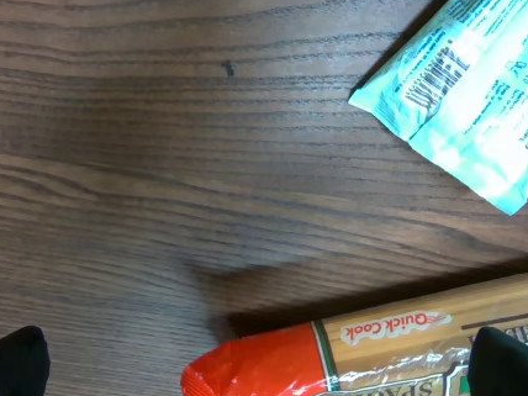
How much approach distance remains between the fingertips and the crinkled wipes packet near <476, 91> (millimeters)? Around 92 mm
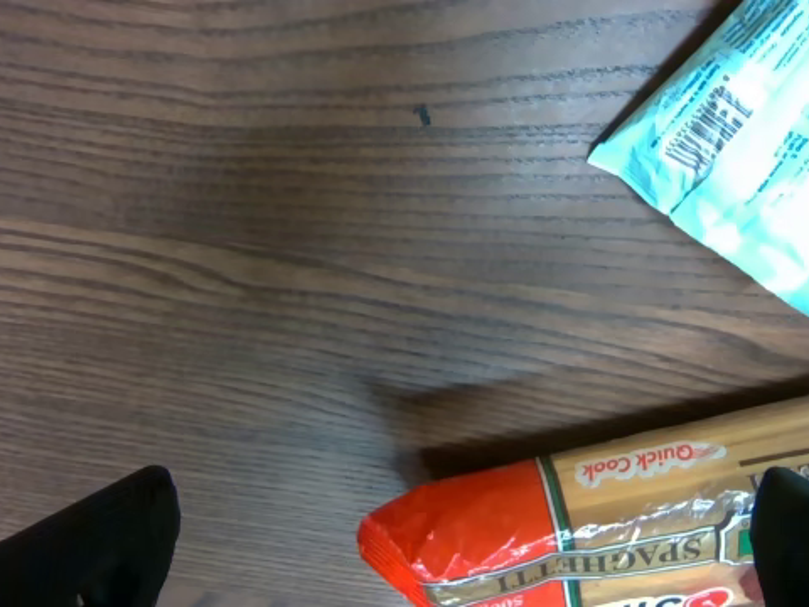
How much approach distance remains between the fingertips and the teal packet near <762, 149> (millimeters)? Around 94 mm
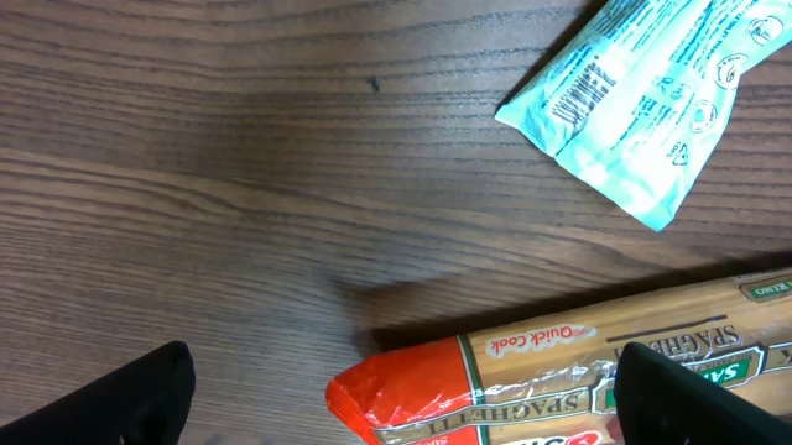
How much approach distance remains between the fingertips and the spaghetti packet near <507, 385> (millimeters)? Around 60 mm
